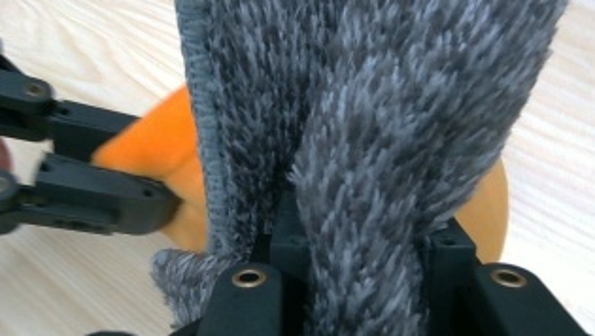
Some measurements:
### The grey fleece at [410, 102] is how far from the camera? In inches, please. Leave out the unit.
2.6

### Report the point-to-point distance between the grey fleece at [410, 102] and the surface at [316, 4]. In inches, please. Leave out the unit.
1.1

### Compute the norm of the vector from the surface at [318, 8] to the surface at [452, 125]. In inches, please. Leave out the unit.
1.3

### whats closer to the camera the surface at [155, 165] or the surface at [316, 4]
surface at [316, 4]

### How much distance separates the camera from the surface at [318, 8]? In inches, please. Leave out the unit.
3.1

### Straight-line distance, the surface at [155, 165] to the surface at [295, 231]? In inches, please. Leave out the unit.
4.1

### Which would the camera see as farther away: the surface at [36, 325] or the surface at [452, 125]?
surface at [36, 325]

